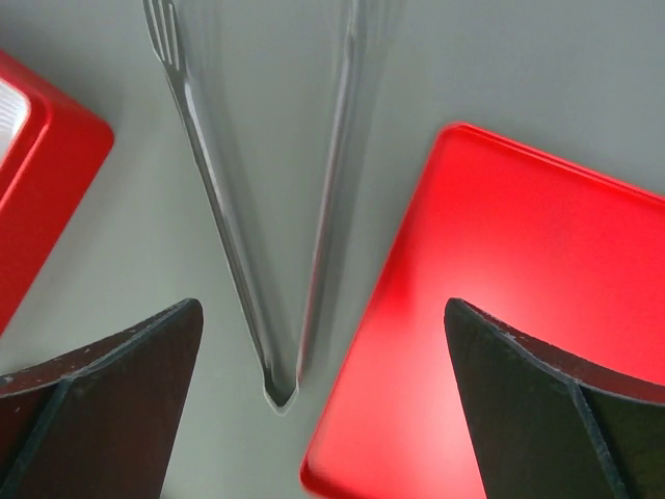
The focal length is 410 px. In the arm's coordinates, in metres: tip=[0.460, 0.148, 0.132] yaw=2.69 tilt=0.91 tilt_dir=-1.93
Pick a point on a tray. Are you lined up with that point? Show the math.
Tray: pixel (515, 231)
Spot straight below the gripper: (344, 290)
Gap right in the image ≈ 0.103 m
Gap up in the image ≈ 0.037 m
Image right, in the arm's axes = (cos(yaw), sin(yaw)) = (cos(2.69), sin(2.69)) = (-0.900, 0.436)
Image up, in the arm's axes = (-sin(yaw), cos(yaw)) = (-0.436, -0.900)
Move = gap right × image right + gap up × image up = 0.103 × (-0.900, 0.436) + 0.037 × (-0.436, -0.900) = (-0.109, 0.012) m
Goal = tip + move = (0.460, 0.148) + (-0.109, 0.012) = (0.351, 0.160) m
Distance to move = √((-0.109)² + 0.012²) = 0.110 m
Lined up (within 0.02 m)? 0.110 ≥ 0.02, so no
